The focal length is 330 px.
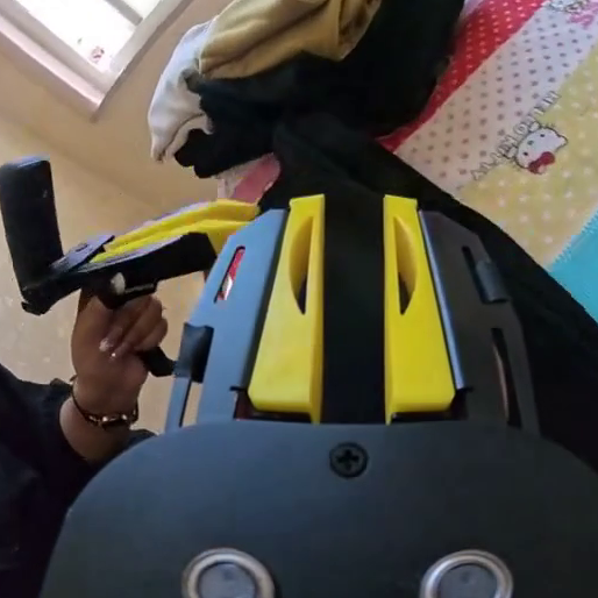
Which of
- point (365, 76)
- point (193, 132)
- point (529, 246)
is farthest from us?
point (193, 132)

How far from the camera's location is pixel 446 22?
273mm

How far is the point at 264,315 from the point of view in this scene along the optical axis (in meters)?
0.083

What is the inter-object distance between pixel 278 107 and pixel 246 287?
31.1cm

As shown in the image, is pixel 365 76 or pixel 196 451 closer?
pixel 196 451

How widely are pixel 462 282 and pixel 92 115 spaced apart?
5.103ft

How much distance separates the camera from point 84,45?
3.065 ft

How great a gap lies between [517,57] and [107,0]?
150.5 centimetres

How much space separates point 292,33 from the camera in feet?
0.868

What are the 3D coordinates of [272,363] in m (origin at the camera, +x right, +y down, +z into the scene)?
(-0.006, 0.014, 0.074)

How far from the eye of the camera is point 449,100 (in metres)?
0.303

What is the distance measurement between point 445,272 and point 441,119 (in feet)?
1.047

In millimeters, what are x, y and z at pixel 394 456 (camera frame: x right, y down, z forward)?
(15, 28, 52)

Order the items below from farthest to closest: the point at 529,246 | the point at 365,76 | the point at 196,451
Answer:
the point at 365,76 → the point at 529,246 → the point at 196,451

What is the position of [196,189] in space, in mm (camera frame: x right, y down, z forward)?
(-531, -525, 1548)

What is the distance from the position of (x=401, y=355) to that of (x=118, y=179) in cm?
168.1

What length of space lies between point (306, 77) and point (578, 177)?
28.4cm

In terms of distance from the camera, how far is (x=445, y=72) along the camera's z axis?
1.029 feet

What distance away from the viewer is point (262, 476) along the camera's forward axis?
5.3 cm

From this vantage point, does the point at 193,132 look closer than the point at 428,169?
No

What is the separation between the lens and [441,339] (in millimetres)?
72

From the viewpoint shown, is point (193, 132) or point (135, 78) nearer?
point (193, 132)

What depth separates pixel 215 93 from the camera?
0.350 m
